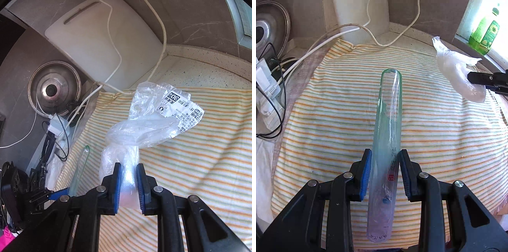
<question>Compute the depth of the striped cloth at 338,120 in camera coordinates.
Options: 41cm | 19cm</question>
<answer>19cm</answer>
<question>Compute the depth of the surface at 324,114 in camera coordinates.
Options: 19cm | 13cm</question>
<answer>19cm</answer>
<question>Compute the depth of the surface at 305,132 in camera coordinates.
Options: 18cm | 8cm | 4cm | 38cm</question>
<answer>18cm</answer>
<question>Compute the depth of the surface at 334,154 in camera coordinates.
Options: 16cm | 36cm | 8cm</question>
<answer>16cm</answer>
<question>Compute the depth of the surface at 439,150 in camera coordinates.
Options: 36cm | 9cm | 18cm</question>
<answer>18cm</answer>
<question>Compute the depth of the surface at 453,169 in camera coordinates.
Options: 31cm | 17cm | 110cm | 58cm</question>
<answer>17cm</answer>
